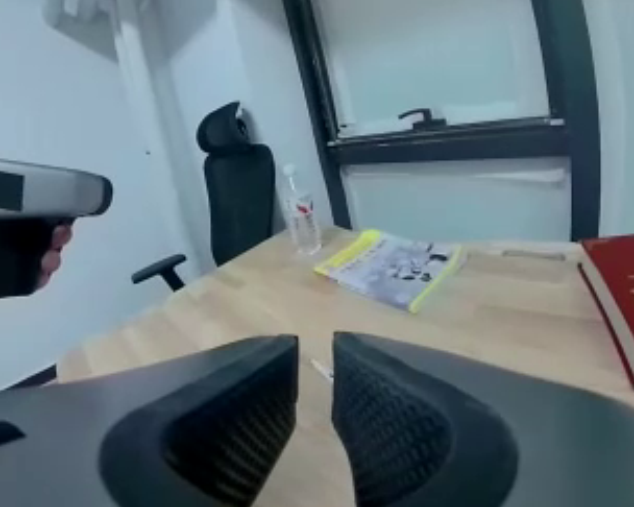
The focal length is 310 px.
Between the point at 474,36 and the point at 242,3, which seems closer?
the point at 474,36

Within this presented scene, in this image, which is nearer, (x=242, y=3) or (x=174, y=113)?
(x=242, y=3)

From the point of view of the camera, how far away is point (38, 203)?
0.137 m

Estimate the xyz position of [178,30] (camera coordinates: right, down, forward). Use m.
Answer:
(-0.654, -0.998, 1.131)

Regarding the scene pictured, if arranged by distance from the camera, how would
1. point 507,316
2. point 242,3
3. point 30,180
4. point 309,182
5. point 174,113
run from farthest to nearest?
1. point 174,113
2. point 309,182
3. point 242,3
4. point 507,316
5. point 30,180

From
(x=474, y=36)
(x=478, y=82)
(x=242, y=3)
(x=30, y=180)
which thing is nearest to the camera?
(x=30, y=180)

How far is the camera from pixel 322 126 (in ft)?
3.917

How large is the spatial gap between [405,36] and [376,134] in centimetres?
36.8

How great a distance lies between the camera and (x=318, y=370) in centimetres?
46.1

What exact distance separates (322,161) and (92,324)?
157.6 cm

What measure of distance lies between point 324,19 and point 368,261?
0.969m

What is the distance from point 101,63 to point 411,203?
1.777 meters

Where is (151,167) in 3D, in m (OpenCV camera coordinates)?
(-0.834, -0.399, 1.418)

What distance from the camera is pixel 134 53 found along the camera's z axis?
3.722ft

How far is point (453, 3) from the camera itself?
2.251 ft

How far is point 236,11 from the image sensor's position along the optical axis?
0.878 metres

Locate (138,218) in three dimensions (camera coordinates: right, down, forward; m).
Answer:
(-1.022, -0.169, 1.659)

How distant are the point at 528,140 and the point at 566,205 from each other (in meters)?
0.228

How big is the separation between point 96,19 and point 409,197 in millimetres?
1911

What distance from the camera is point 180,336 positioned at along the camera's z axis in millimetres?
604

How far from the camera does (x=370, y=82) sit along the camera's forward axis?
1023 millimetres

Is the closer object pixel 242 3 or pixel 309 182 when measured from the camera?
pixel 242 3

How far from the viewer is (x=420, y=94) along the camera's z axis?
0.927 meters
